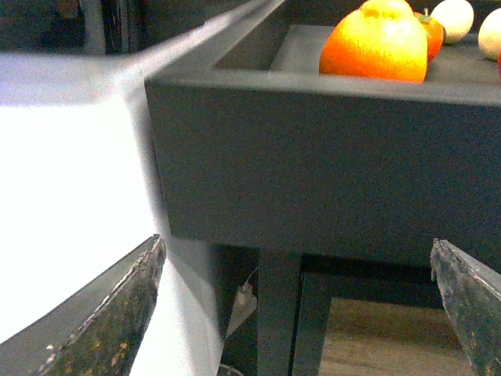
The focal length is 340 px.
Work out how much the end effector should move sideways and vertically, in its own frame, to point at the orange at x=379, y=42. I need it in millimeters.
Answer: Right: 75 mm / up: 33 mm.
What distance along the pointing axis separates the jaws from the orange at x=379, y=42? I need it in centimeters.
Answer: 18.7 cm.
